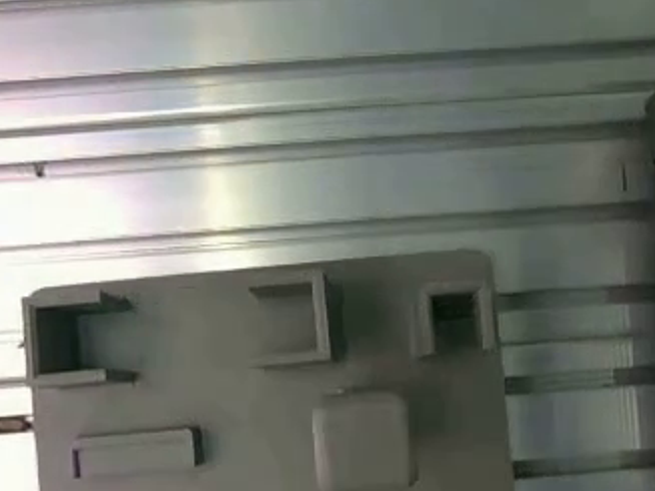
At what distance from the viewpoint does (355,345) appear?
0.366 meters

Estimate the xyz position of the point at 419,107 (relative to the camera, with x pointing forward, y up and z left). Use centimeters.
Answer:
(39.1, 6.5, -4.5)

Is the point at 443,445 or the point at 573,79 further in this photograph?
the point at 573,79

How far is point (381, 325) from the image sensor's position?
1.201 feet

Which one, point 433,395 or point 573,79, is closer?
point 433,395

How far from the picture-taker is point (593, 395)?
1.195 feet

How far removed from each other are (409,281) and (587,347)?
3.58 inches

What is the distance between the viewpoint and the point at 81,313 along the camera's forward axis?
1.198 ft

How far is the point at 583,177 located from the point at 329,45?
0.138 m

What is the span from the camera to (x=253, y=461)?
357 millimetres

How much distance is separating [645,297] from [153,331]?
0.233 metres

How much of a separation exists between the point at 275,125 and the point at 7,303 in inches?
6.00

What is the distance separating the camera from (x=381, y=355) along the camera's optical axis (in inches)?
14.32

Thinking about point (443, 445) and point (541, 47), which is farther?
point (541, 47)

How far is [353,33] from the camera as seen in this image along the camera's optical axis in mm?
398

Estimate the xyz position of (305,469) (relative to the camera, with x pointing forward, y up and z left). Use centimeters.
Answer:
(35.6, -10.3, 1.0)

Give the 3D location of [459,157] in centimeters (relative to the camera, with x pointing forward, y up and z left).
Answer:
(38.6, 4.1, -6.4)

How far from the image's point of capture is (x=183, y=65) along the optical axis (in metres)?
0.398

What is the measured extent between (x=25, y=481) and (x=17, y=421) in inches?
1.13

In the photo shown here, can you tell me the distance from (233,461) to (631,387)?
0.625ft

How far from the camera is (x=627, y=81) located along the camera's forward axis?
0.389 metres
